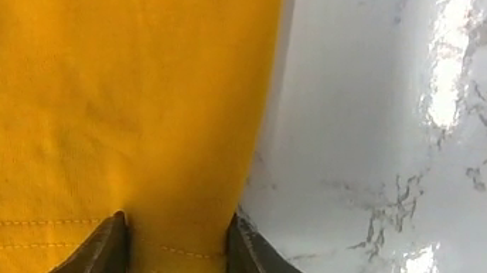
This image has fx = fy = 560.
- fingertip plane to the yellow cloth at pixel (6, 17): 4.1 cm
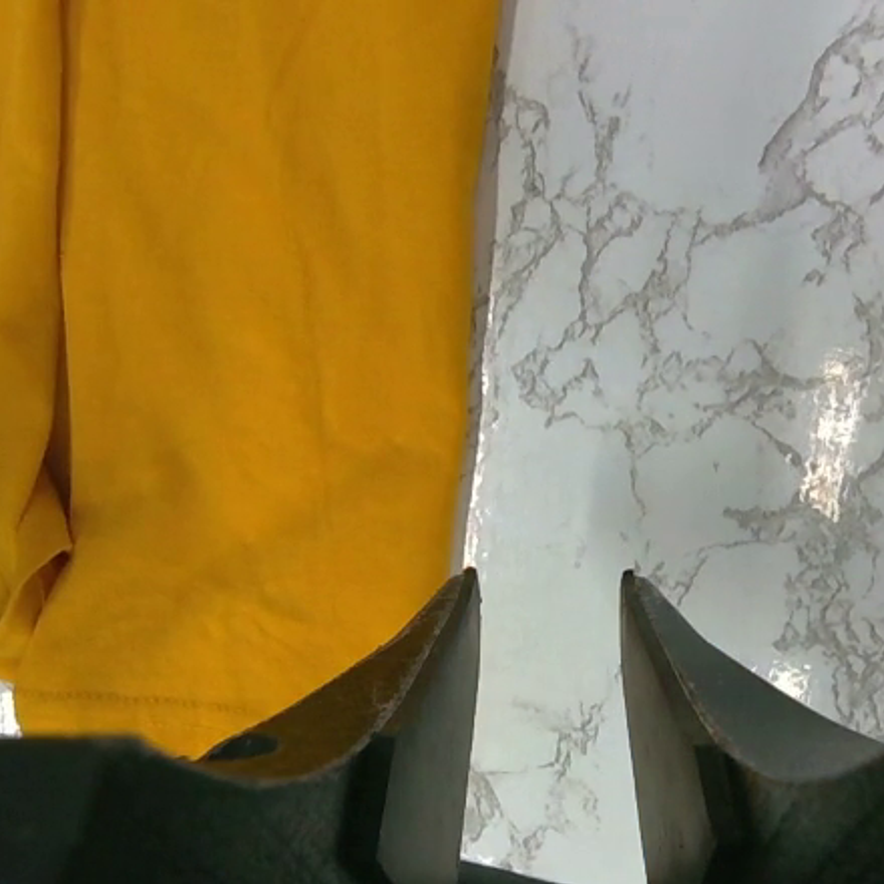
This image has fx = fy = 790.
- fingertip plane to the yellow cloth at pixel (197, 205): 9.4 cm
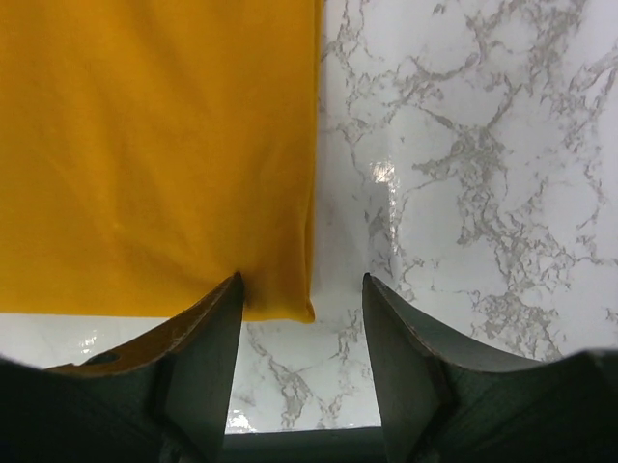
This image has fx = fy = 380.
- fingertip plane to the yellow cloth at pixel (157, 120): 4.2 cm
